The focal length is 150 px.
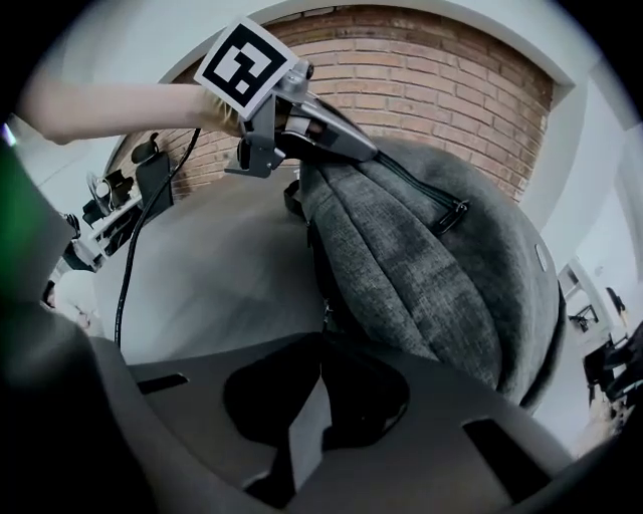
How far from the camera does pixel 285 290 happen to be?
0.18 meters

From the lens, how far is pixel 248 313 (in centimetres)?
16.2

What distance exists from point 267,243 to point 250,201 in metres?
0.21

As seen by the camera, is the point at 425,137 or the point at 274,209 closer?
the point at 274,209

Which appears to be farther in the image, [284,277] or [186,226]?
[186,226]

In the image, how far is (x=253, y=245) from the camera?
248 mm

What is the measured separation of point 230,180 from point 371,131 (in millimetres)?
612

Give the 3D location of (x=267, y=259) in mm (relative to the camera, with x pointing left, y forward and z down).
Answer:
(84, 224, 1)

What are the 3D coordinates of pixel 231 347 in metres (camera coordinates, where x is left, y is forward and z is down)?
(0.096, 0.133, 0.094)

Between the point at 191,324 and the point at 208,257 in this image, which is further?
the point at 208,257

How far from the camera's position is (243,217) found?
0.32 meters

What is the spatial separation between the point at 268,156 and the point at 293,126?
1.73 inches

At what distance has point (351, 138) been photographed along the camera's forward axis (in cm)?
12.6

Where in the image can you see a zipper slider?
(457, 213)

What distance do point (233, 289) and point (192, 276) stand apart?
0.280ft

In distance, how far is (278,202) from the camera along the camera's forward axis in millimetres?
359

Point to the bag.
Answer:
(442,270)

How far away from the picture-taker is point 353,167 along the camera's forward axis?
0.15 metres

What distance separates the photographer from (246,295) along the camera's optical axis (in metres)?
0.18
